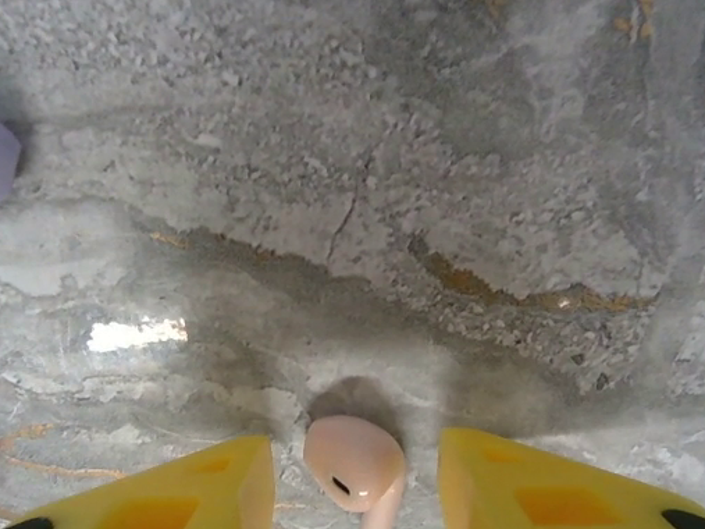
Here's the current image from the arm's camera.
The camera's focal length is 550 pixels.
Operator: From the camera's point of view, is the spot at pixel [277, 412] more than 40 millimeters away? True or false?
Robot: true
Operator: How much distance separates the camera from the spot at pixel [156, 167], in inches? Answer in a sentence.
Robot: In camera coordinates, the spot at pixel [156, 167] has a depth of 3.0 inches.
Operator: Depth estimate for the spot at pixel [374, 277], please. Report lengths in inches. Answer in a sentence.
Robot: The spot at pixel [374, 277] is at a depth of 3.3 inches.
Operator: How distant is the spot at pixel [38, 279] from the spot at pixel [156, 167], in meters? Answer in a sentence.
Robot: The spot at pixel [38, 279] lies at a distance from the spot at pixel [156, 167] of about 0.029 meters.
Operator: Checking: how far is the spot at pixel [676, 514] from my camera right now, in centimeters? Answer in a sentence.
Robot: From where the picture was taken, the spot at pixel [676, 514] is about 6.3 centimeters away.
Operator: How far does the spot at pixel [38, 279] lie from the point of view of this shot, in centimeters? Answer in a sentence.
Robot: The z-distance from the camera to the spot at pixel [38, 279] is 8.6 centimeters.
